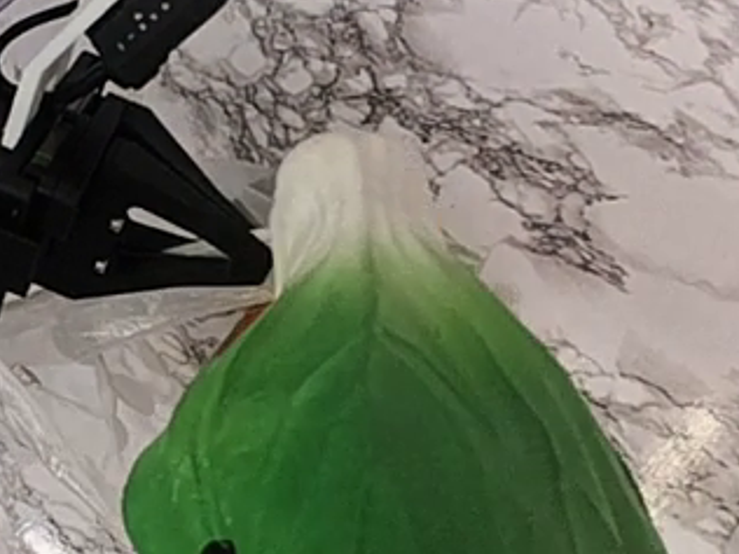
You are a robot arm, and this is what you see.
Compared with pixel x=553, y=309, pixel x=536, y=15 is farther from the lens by 92 mm.
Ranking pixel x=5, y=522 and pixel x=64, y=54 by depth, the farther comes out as pixel x=5, y=522.
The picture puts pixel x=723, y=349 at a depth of 396 mm.
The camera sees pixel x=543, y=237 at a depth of 443 mm.
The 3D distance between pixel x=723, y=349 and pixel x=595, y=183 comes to 121 mm.
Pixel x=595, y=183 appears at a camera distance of 453 mm.
